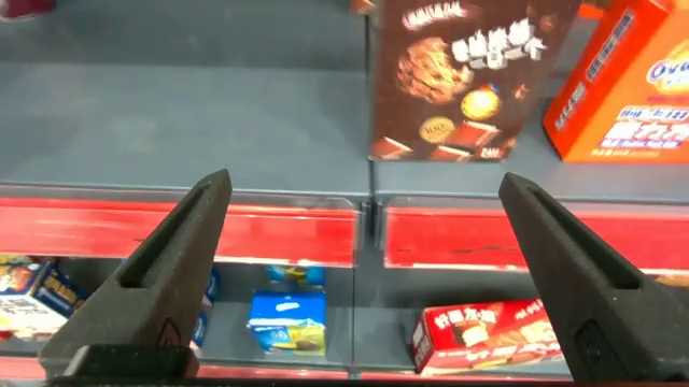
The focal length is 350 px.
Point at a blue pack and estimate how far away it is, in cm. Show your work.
Position in the image: (287, 313)
Edges: (249, 322), (325, 323)
Span in the image = sqrt((325 - 249)^2 + (323 - 322)^2) = 76 px
True span: about 9.8 cm
Depth = focal length * true span / span in the image = 350 * 9.8 / 76 = 45.1 cm
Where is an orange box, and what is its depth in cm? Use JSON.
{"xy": [616, 122], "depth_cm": 20.5}
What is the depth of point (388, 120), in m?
0.208
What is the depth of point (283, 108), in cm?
27.1
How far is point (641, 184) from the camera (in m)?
0.219
